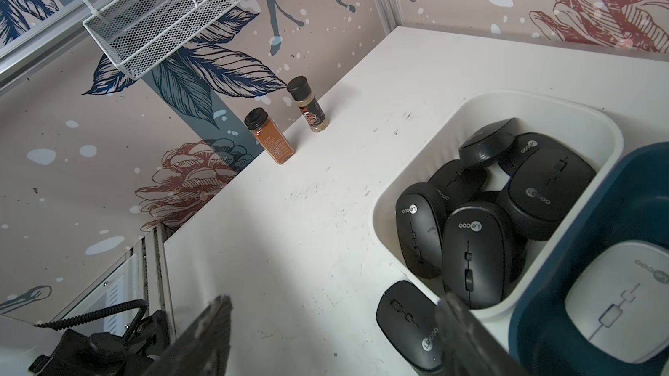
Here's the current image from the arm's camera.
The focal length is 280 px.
### The blue bin at <655, 183>, left or right of the fingertips, and how much (mm)?
right: 293 mm

### How far forward until the jaws are level with the blue bin at <655, 183> (mm)?
158 mm

